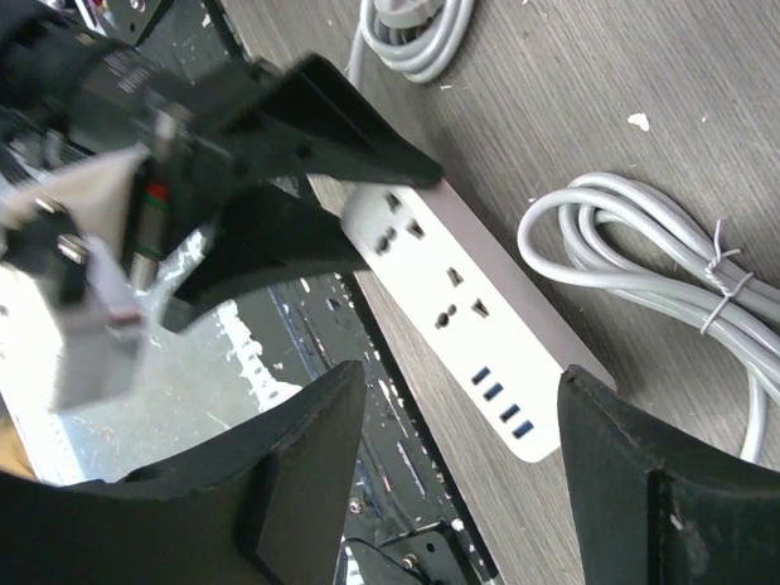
**Given the gripper's current pointing direction, how far ahead of the fingertips is the white power strip? A rough figure will do.**
Close to 3 inches.

**You're trying to reach the white power strip. Move left or right?**
Right, I think.

